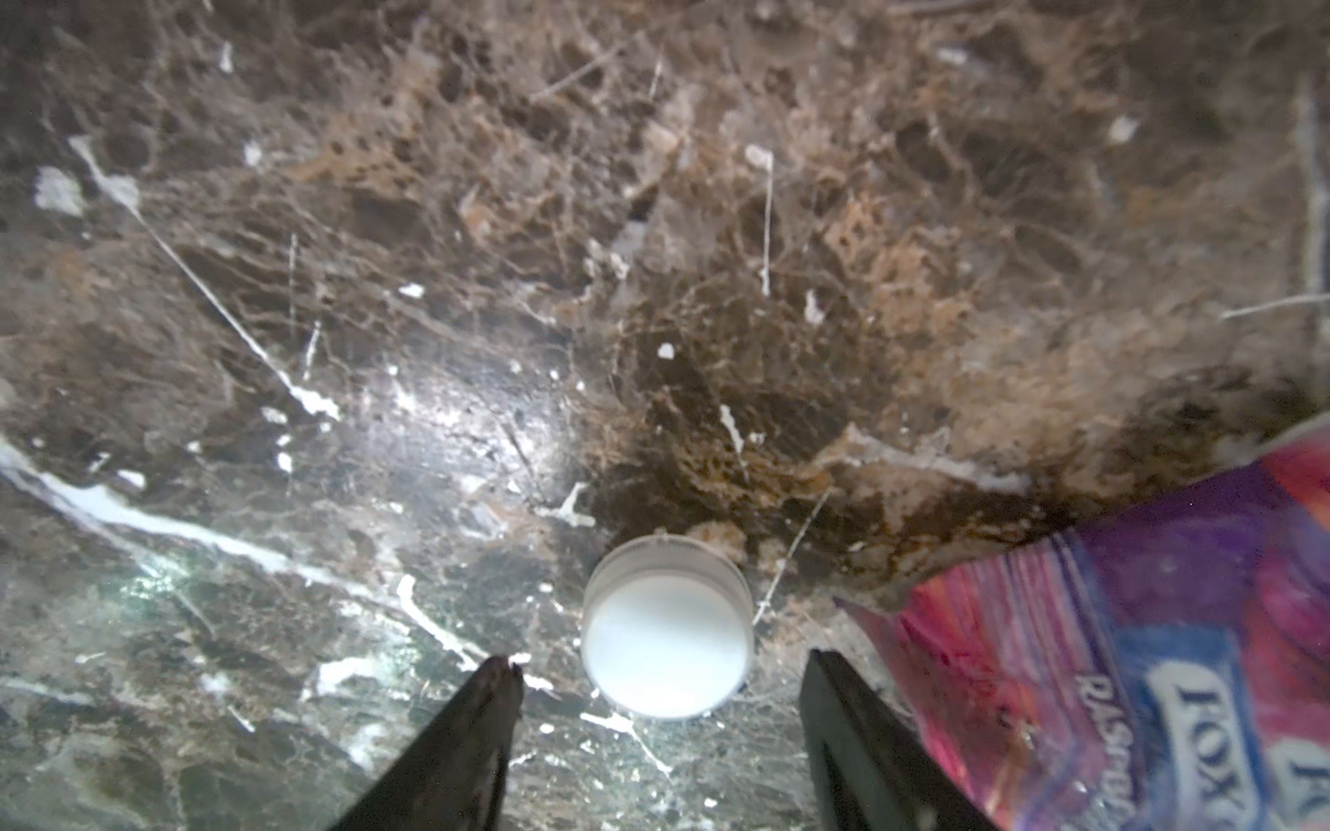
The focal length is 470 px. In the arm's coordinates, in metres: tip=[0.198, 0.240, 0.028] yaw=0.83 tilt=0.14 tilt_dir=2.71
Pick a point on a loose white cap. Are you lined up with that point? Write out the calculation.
Loose white cap: at (666, 633)
Where the gripper would land: (668, 640)
Error right in the picture ≈ -0.001 m
Error up in the picture ≈ 0.001 m
Picture right, in the arm's axes = (cos(yaw), sin(yaw)) = (cos(0.83), sin(0.83)) = (0.675, 0.738)
Picture up, in the arm's axes = (-sin(yaw), cos(yaw)) = (-0.738, 0.675)
Move = error right · picture right + error up · picture up = -0.001 · (0.675, 0.738) + 0.001 · (-0.738, 0.675) = (-0.001, 0.000) m
Target = tip + move = (0.198, 0.240) + (-0.001, 0.000) = (0.197, 0.240) m
Distance to move = √((-0.001)² + 0.000²) = 0.001 m
Lined up (within 0.02 m)? 0.001 < 0.02, so yes
